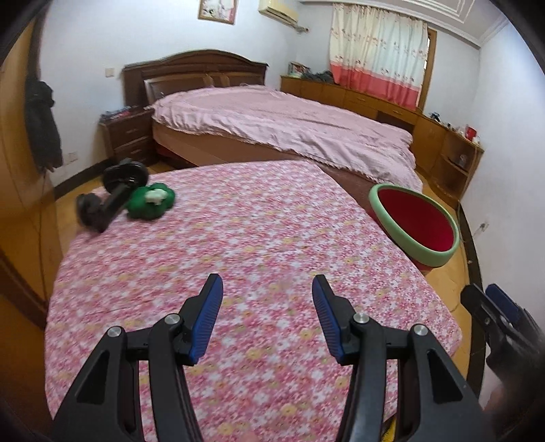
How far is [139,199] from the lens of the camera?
0.308 metres

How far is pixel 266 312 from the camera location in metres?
0.217

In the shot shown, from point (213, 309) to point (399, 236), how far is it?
0.339m

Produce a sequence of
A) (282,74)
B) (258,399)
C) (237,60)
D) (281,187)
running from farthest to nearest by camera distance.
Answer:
(282,74) → (237,60) → (281,187) → (258,399)

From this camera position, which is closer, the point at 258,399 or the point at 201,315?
the point at 201,315

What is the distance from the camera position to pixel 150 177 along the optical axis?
415 millimetres

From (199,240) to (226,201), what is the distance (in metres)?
0.103

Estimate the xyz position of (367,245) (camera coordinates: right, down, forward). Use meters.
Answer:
(0.157, 0.033, 0.313)

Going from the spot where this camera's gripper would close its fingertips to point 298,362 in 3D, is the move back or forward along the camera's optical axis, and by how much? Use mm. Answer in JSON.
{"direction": "forward", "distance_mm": 44}

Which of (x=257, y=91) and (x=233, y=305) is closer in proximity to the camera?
(x=233, y=305)

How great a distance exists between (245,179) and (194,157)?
1.042 meters

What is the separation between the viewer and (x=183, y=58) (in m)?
1.495

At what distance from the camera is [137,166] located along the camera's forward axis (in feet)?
1.093

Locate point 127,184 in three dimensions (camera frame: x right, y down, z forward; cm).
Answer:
(-26.6, -7.5, 32.0)

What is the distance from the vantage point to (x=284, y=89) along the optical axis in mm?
3006

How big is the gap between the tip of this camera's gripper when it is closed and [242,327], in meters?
0.104

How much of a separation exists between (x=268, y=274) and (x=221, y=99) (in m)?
1.839

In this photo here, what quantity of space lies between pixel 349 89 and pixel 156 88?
8.365ft

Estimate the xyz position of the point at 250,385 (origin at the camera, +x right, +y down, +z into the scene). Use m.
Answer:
(-0.018, 0.150, 0.153)

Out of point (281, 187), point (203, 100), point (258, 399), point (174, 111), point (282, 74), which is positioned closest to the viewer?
point (258, 399)

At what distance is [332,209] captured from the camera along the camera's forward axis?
378 mm

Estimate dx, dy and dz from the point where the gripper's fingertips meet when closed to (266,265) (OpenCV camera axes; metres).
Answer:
(-0.005, 0.017, 0.136)

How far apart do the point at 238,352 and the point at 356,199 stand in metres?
0.778

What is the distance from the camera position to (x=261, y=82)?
8.199ft

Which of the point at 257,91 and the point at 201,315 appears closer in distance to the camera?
the point at 201,315

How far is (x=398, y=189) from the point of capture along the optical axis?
463 millimetres

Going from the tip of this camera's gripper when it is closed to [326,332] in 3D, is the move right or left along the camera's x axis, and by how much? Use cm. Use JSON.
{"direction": "right", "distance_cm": 2.6}
